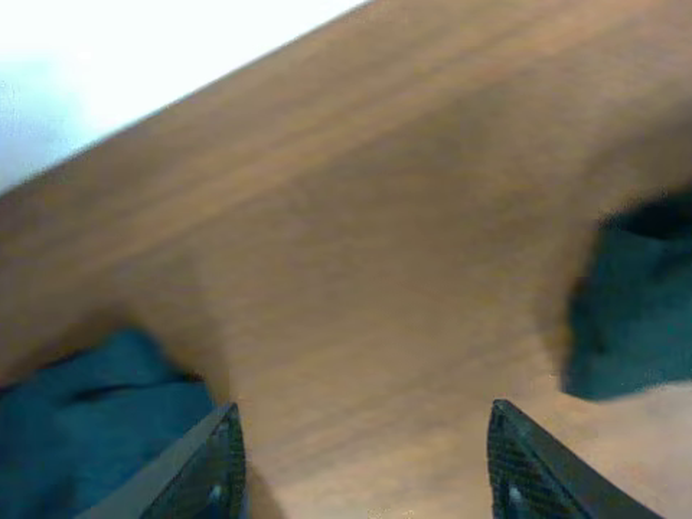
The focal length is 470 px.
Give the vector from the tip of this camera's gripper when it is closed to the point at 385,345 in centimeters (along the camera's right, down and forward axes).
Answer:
(3.3, 4.4, 33.0)

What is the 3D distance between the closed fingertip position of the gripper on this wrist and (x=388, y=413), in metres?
0.338

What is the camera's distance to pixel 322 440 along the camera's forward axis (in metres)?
0.428

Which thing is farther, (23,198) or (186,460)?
(23,198)

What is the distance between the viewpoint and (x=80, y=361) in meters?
0.440

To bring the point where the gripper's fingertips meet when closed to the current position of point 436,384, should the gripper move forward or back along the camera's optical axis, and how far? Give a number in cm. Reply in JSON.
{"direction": "forward", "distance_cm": 31.2}

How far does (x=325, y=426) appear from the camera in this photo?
1.408 ft

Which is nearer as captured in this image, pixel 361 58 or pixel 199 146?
pixel 361 58

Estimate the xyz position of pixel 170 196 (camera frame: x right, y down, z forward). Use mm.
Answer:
(-188, -68, 515)

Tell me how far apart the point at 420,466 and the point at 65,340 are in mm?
400

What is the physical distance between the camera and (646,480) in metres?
0.352

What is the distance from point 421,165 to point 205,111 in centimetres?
24.9

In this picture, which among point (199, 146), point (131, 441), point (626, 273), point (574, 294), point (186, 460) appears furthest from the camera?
point (199, 146)

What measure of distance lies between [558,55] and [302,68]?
0.253m

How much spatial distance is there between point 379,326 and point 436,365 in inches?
2.41

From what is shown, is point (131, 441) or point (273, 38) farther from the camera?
point (273, 38)

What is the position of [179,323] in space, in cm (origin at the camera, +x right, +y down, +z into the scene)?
(-17.0, 6.6, 48.8)

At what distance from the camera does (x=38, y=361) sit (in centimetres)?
52.9

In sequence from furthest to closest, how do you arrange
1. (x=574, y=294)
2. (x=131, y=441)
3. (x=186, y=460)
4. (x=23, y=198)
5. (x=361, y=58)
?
1. (x=23, y=198)
2. (x=361, y=58)
3. (x=131, y=441)
4. (x=574, y=294)
5. (x=186, y=460)

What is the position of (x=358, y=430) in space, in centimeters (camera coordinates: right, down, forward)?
(1.2, 15.4, 42.0)

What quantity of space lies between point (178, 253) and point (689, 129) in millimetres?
495

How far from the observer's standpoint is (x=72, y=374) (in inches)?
17.40

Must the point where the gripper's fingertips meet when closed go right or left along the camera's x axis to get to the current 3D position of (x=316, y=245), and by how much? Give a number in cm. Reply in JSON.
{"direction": "left", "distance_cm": 3.2}

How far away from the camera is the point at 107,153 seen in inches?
21.57

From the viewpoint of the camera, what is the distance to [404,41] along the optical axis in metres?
0.466

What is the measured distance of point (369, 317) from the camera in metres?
0.433

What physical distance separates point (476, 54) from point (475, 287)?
0.739 feet
